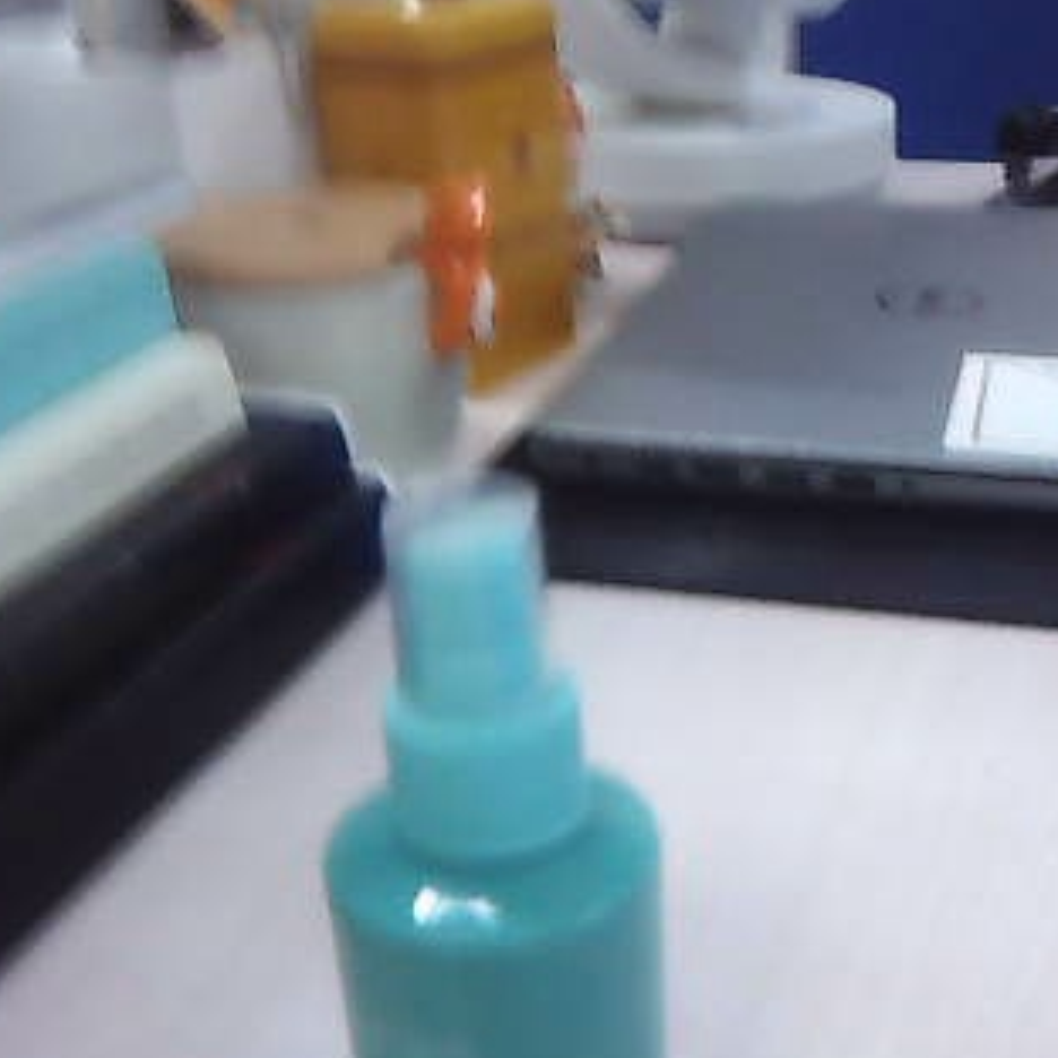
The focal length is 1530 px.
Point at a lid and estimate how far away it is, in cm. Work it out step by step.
Pixel: (428, 25)
Edge pixels: (313, 25), (554, 25)
Size in pixels = 554 - 313 = 241 px
Actual size ≈ 8.9 cm
Distance from the camera = focal length · actual size / size in pixels = 1530 · 8.9 / 241 = 56.5 cm
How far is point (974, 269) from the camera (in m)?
0.62
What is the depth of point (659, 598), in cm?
41.4
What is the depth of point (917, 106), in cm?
219.4
